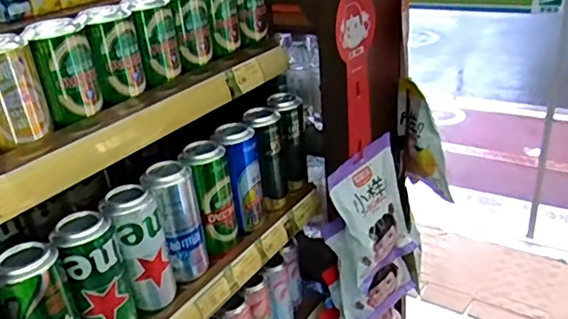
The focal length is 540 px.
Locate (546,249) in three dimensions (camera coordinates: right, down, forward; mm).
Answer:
(1142, 389, 2335)

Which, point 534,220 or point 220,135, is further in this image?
point 534,220

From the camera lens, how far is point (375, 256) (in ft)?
3.04

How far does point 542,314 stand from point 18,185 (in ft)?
6.54

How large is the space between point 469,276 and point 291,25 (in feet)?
5.50

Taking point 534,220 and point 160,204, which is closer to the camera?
point 160,204

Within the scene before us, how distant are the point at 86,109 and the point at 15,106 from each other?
7.8cm

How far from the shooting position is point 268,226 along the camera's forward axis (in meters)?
0.85

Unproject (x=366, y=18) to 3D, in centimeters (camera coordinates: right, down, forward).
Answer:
(12.7, -21.5, 82.2)

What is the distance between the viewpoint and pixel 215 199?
0.74 m

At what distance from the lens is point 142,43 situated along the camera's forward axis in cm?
64.6

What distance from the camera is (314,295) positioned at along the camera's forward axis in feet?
3.48

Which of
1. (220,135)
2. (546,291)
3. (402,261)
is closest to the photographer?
(220,135)

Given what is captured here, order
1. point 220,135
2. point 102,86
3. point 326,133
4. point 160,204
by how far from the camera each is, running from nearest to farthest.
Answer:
point 102,86 → point 160,204 → point 220,135 → point 326,133

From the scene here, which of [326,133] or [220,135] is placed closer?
[220,135]

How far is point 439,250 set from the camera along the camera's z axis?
2320 mm

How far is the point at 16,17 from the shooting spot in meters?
0.82

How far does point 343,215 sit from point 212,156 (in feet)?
0.86

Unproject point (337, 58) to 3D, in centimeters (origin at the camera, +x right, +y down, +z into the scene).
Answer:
(8.0, -15.1, 80.6)

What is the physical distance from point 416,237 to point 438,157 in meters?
0.16

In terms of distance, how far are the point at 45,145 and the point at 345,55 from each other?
17.08 inches

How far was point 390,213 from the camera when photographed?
939 mm

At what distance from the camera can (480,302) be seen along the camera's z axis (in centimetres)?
209.0
